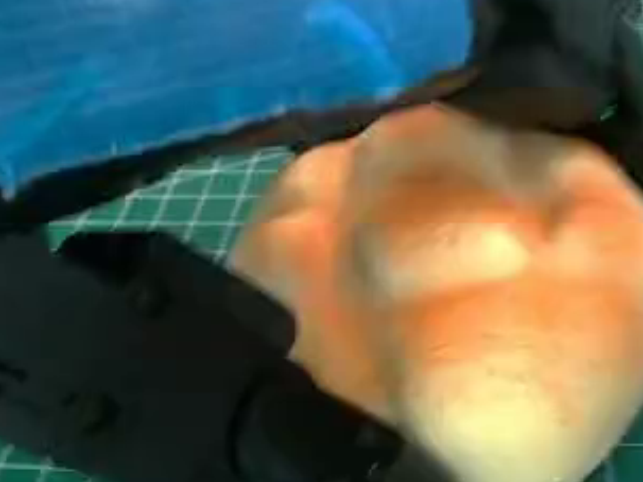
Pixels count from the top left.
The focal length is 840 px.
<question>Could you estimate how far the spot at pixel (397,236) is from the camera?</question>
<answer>About 12.4 cm.</answer>
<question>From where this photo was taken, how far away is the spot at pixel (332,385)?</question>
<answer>Approximately 12.2 cm.</answer>
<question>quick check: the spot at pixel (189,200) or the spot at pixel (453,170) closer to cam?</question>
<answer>The spot at pixel (453,170), by the look of it.</answer>
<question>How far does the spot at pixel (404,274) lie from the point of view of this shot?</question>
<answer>It's 12.1 cm away.</answer>
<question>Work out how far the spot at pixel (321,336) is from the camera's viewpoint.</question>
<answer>About 12.7 cm.</answer>
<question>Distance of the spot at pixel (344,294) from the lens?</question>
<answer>12.8 cm, roughly.</answer>
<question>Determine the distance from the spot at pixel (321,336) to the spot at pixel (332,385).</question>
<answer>Approximately 0.8 cm.</answer>
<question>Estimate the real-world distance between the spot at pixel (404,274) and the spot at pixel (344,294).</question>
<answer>About 1.1 cm apart.</answer>
